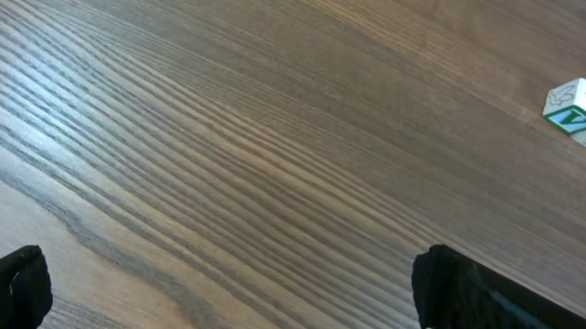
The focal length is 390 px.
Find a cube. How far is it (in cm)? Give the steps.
Position in the image: (576, 109)
Opposite edges: (569, 81), (584, 129)
Apparent size = sqrt((584 - 569)**2 + (129 - 81)**2) = 50 px
Actual size ~ 4.2 cm
Depth = focal length * actual size / apparent size = 390 * 4.2 / 50 = 32.8 cm
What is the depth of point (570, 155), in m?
0.329
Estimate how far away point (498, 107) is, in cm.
32.9
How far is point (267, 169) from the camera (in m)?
0.269
